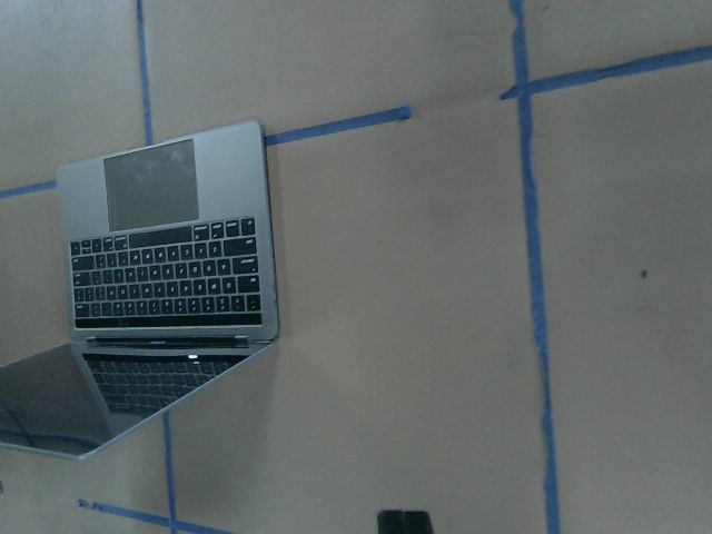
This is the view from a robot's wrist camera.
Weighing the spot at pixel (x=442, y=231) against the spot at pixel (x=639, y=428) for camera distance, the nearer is the spot at pixel (x=639, y=428).
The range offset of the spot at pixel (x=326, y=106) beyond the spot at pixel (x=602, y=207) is 9.9 centimeters.
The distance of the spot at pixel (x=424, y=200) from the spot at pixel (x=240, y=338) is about 22.6 centimeters.
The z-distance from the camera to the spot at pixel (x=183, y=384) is 42.3 centimeters.
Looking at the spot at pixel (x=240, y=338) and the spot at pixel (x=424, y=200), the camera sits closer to the spot at pixel (x=424, y=200).
